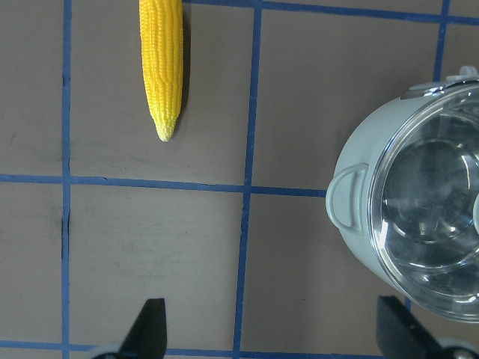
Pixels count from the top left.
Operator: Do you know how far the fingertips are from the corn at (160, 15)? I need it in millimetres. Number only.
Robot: 354
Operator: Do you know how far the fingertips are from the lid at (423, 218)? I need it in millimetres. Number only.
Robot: 355
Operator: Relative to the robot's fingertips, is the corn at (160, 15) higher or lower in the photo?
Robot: higher
